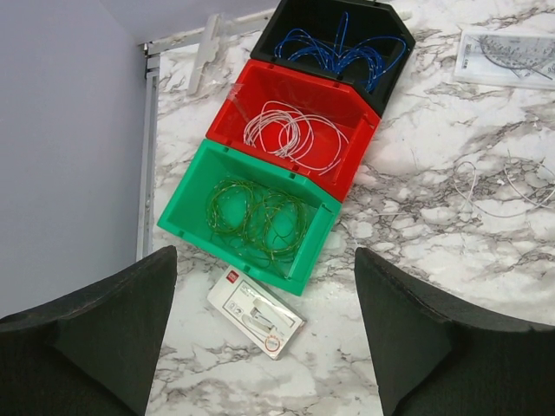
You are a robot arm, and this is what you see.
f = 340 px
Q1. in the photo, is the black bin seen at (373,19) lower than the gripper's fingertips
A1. no

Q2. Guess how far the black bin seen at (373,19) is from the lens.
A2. 43.2cm

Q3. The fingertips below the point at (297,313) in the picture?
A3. no

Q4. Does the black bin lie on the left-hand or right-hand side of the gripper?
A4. right

